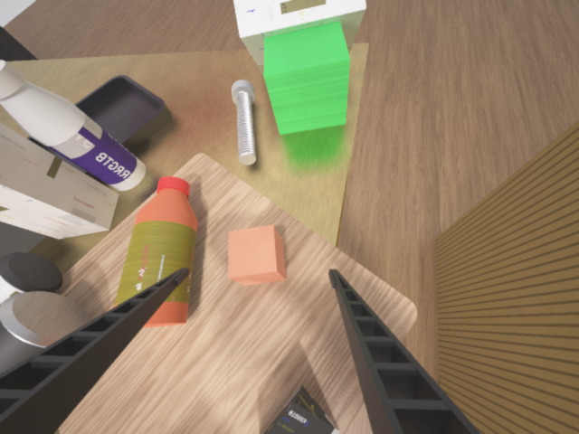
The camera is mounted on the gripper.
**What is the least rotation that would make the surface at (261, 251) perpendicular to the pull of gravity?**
roughly 0 degrees

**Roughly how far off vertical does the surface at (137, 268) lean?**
roughly 86 degrees

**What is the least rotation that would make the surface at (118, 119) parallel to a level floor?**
roughly 0 degrees

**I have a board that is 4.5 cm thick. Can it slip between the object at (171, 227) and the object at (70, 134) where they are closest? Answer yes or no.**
yes

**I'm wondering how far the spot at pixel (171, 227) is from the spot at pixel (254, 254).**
roughly 7.9 cm

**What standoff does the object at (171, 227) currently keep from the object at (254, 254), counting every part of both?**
roughly 4.2 cm

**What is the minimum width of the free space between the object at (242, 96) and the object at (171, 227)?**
roughly 6.0 cm

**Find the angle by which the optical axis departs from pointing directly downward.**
roughly 27 degrees

